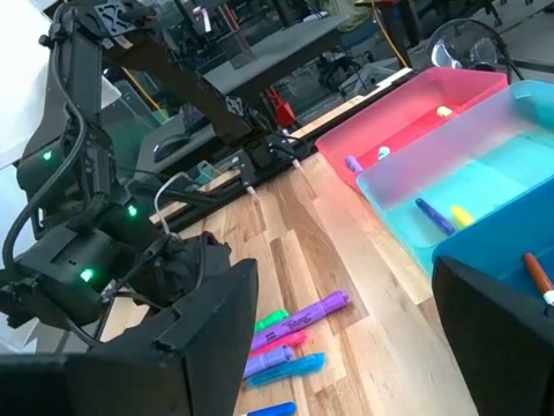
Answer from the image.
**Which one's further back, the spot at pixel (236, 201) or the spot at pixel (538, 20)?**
The spot at pixel (538, 20).

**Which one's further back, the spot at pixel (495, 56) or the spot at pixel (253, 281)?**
The spot at pixel (495, 56).

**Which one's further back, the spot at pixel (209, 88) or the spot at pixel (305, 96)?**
The spot at pixel (305, 96).

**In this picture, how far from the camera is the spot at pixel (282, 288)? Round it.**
0.48 m, roughly.

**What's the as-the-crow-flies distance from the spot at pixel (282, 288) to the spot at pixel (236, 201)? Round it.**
I get 0.32 m.

